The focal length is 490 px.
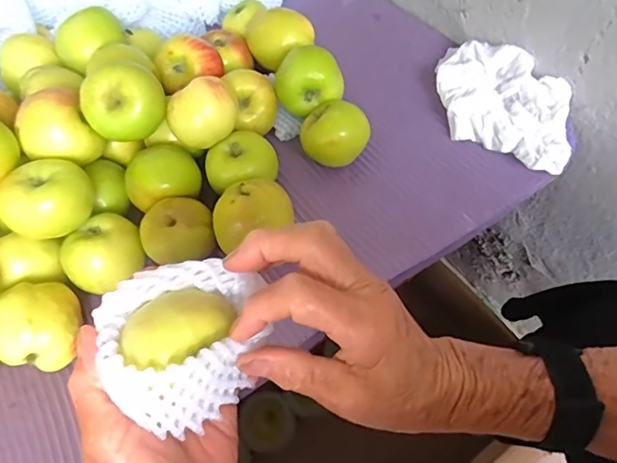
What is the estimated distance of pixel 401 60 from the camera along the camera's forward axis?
1.784 ft

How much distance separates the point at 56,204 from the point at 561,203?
50.5 cm

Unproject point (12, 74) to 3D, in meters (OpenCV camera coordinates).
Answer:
(-0.286, -0.152, 0.478)

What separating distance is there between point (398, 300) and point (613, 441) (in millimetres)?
138

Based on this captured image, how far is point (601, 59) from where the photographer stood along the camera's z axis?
411 millimetres

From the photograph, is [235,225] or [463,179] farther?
[463,179]

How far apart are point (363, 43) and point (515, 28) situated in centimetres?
16.7

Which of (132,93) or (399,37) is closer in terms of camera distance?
(132,93)

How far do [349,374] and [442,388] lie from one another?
0.050 meters

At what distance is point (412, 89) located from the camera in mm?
515

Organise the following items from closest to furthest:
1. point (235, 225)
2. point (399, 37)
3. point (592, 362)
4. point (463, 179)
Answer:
point (592, 362), point (235, 225), point (463, 179), point (399, 37)

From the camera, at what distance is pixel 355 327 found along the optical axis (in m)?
0.220

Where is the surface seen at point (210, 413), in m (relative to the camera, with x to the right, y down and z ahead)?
(-0.047, 0.087, 0.237)

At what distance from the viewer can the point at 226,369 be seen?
0.236 meters

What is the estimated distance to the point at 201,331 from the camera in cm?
23.7

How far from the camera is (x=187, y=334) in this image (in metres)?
0.233

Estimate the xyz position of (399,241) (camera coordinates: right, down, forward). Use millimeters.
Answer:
(76, 9, 409)

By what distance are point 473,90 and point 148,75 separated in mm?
293

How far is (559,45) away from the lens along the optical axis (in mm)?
438

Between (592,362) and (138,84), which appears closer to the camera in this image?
(592,362)

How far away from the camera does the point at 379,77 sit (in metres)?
0.533

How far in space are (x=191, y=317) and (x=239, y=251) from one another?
1.52 inches

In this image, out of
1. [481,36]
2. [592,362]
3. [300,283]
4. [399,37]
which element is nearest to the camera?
[300,283]
